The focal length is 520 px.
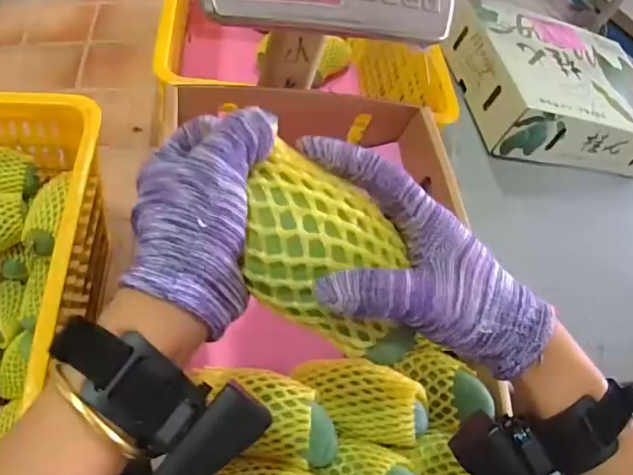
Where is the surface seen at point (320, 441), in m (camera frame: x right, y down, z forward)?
(0.005, 0.145, 0.351)

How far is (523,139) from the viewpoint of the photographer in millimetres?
782

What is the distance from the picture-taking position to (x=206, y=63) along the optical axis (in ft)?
3.222

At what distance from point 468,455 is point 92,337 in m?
0.196

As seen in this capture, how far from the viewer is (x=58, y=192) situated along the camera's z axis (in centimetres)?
56.0

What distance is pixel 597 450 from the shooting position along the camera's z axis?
0.691 ft

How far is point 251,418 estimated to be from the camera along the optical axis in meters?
0.222

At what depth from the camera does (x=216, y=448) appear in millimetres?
217

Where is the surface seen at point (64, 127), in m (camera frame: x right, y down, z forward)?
(-0.319, -0.152, 0.605)

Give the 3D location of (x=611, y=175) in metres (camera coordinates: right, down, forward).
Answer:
(0.619, -0.150, 0.958)

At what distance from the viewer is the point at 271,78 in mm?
548

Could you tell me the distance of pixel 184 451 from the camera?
213mm

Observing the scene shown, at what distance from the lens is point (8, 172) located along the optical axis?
0.565 metres
